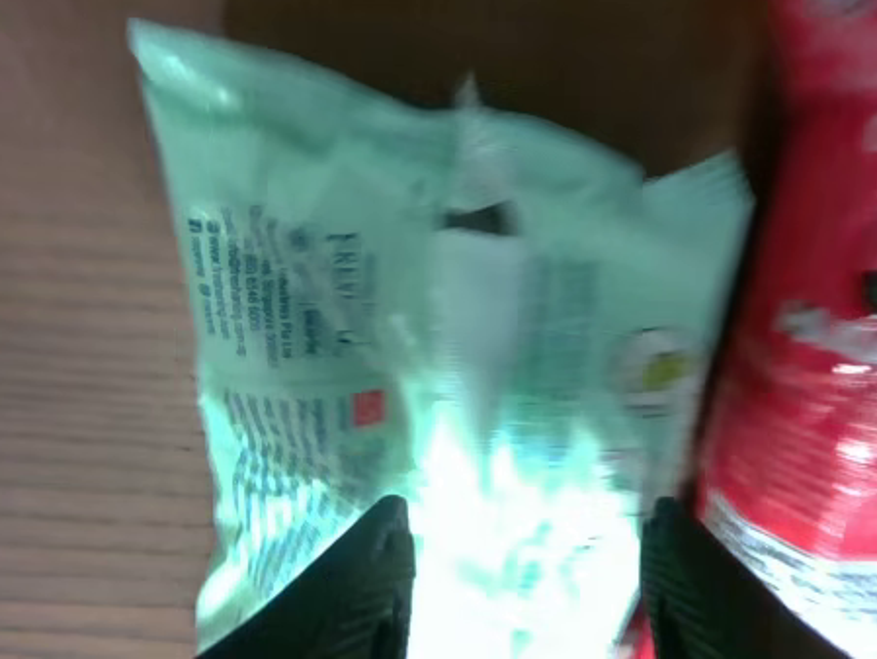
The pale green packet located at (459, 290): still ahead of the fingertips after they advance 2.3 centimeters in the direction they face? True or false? false
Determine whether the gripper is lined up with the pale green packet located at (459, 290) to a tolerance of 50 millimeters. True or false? true
